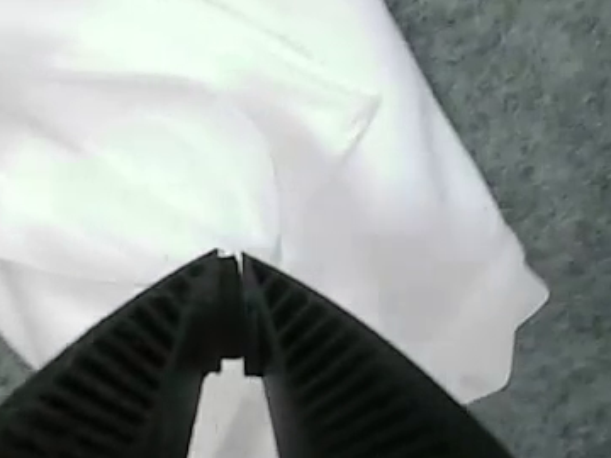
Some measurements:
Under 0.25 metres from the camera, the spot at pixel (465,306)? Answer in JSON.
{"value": true}

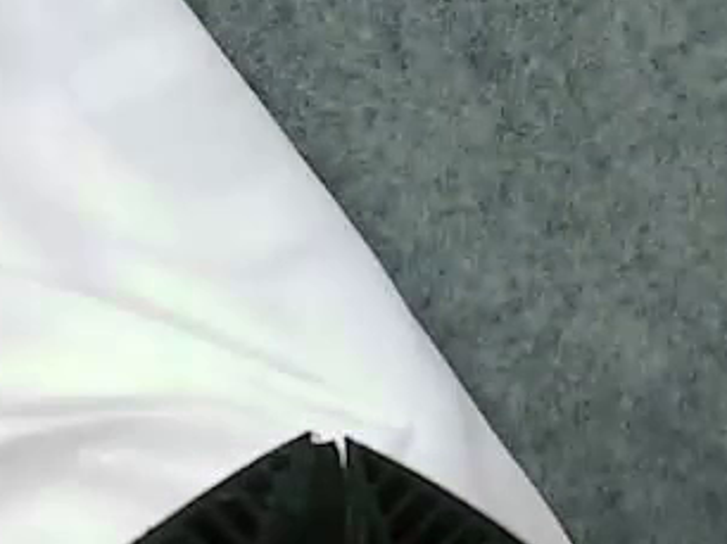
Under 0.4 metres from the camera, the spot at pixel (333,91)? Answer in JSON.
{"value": true}

